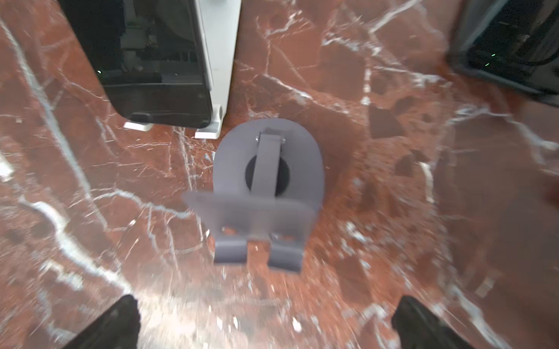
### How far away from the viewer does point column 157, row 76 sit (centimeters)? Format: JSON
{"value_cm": 15.1}

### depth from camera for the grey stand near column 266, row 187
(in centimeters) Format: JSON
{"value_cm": 17.2}

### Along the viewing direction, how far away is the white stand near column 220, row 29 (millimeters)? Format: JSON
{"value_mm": 197}

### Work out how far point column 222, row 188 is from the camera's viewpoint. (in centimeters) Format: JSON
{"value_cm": 19.4}

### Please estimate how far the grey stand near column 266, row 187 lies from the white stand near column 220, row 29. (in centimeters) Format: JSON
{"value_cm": 12.5}

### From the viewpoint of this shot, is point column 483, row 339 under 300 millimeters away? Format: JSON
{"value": true}

